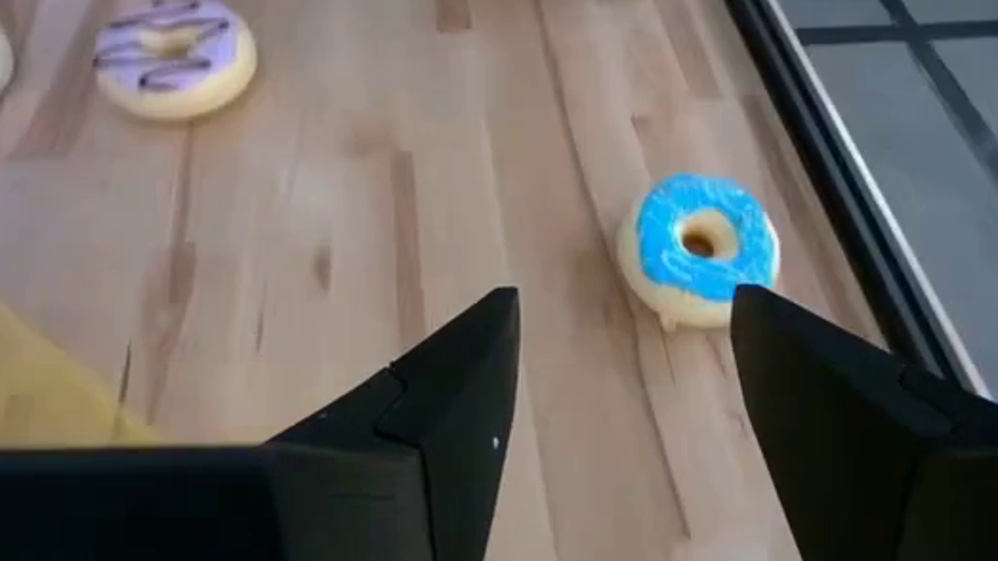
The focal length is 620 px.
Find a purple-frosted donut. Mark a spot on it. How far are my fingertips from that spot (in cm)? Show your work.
Where the fingertips would meet: at (640, 326), depth ≈ 10.9 cm
Purple-frosted donut: at (153, 73), depth ≈ 33.0 cm
Ahead = object depth - fingertip depth = 33.0 - 10.9 = 22.1 cm
Right of the fingertips ≈ -23.9 cm
Down from the fingertips ≈ -9.7 cm
Straight-line distance = sqrt(ahead^2 + right^2 + down^2) = sqrt(22.1^2 + (-23.9)^2 + (-9.7)^2) = 34.0 cm
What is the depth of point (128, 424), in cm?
26.2
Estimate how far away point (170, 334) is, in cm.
28.4
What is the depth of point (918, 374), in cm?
7.3
